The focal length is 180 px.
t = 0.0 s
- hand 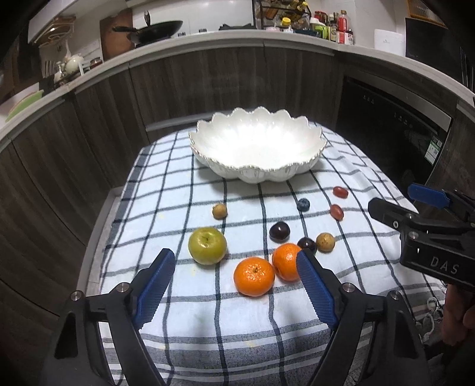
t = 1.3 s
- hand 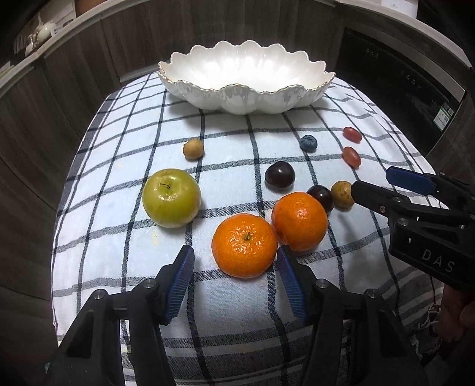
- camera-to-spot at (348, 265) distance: 5.1 inches.
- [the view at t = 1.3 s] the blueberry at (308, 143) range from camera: 7.6 inches.
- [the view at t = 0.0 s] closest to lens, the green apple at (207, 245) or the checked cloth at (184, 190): The green apple.
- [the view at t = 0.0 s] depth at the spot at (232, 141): 17.3 inches.
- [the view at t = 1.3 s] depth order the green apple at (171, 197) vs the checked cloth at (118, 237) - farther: The checked cloth.
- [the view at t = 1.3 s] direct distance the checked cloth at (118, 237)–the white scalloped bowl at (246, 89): 7.5 inches.
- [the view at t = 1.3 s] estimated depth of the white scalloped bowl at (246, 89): 6.1 inches.
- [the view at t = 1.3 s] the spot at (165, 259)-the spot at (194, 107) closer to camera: The spot at (165, 259).
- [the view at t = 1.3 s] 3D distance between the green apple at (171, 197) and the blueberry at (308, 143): 6.3 inches.
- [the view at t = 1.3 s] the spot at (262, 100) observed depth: 6.9 inches.
